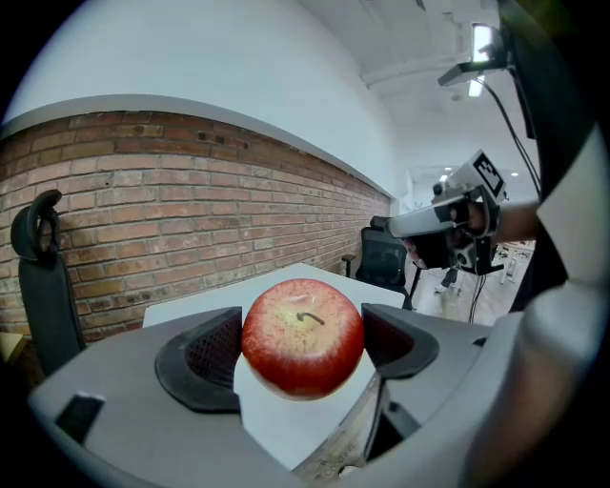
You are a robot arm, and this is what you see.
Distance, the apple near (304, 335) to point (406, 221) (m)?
0.163 m
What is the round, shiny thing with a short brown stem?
It is an apple.
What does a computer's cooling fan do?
It moves air through the computer to keep its parts from overheating.
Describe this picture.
A gripper holds a piece of fruit above a white surface in a room with a brick wall, with another robotic device off to the right.
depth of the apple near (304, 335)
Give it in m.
0.060 m
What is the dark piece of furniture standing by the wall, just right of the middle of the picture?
An office chair.
